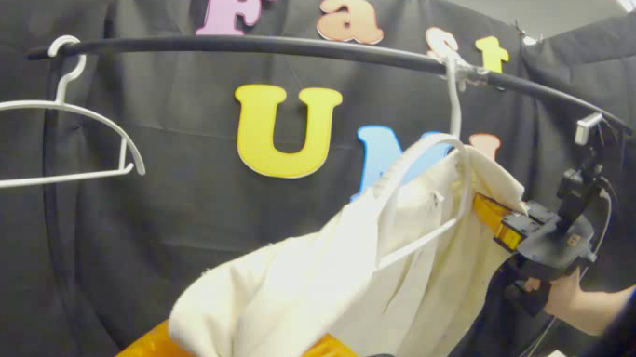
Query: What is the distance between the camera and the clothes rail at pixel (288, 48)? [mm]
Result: 256 millimeters
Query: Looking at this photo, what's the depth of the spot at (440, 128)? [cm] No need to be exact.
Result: 99 centimeters
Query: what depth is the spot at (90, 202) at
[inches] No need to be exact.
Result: 29 inches
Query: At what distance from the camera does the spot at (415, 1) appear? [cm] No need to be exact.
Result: 93 centimeters
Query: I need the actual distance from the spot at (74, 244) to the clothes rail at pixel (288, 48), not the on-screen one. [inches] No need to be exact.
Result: 38 inches
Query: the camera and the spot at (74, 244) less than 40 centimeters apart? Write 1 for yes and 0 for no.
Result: 0
